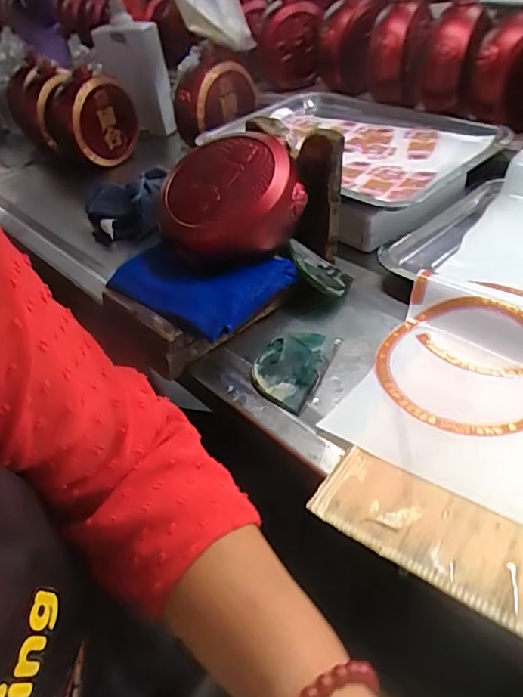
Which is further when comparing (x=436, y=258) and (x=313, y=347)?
(x=436, y=258)

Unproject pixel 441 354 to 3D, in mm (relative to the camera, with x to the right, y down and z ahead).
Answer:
(155, 5, 435)

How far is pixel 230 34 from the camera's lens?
700 mm

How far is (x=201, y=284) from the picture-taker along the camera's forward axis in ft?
1.513

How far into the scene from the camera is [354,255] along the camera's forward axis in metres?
0.562

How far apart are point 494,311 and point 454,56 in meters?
0.414

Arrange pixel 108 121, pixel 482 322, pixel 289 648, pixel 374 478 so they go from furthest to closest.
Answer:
1. pixel 108 121
2. pixel 482 322
3. pixel 374 478
4. pixel 289 648

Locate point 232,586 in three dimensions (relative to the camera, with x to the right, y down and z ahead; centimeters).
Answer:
(-1.4, 11.5, 24.6)

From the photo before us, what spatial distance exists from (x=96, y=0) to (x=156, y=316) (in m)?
1.231

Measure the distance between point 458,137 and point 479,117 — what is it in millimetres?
33

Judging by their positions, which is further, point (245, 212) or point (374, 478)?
point (245, 212)

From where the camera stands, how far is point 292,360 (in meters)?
0.441

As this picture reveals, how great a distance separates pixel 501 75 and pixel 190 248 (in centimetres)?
47.1

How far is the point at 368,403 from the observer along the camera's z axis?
1.310ft

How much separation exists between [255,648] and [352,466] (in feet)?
0.513

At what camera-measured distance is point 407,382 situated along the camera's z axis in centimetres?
43.6

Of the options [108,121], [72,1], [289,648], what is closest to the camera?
[289,648]

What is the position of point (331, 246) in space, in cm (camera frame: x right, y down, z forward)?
(7.1, -10.3, 51.4)

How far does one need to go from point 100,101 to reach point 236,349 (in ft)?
1.717

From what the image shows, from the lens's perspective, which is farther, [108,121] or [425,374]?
[108,121]

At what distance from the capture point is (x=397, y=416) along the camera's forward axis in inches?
15.14

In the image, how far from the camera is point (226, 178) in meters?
0.471

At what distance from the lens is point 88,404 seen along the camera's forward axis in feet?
0.905
